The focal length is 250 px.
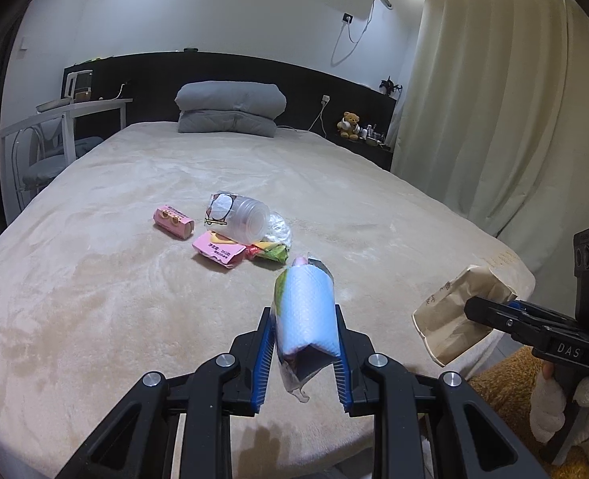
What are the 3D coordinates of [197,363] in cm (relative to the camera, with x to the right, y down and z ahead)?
(-8.8, 11.0, 18.9)

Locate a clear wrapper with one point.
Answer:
[307,315]

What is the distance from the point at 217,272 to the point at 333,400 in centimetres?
19.8

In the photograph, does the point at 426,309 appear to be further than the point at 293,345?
Yes

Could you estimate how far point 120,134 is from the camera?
1.041 meters

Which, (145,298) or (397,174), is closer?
(145,298)

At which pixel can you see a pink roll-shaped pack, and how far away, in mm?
[173,222], 334 mm

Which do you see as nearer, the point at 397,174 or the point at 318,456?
the point at 318,456

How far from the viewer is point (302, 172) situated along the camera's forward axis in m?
0.756

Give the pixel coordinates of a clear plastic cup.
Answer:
[238, 217]

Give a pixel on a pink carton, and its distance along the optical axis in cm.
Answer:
[219, 254], 29.7 cm

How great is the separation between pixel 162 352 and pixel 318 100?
2162 millimetres

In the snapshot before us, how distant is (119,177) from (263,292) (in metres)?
0.534

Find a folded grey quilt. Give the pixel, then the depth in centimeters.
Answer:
(230, 107), 129.5 centimeters

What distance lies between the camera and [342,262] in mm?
366

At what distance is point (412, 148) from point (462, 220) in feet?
4.507

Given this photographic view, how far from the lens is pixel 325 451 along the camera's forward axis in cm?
16.3

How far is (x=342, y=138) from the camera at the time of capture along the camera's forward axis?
2034mm

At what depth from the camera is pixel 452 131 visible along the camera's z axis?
1.415 metres

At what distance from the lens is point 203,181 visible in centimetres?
54.1

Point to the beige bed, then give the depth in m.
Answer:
[102, 287], 0.210 m

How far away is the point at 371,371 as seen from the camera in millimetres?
71

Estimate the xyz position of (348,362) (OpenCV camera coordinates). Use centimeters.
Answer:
(1.9, 4.2, 7.6)
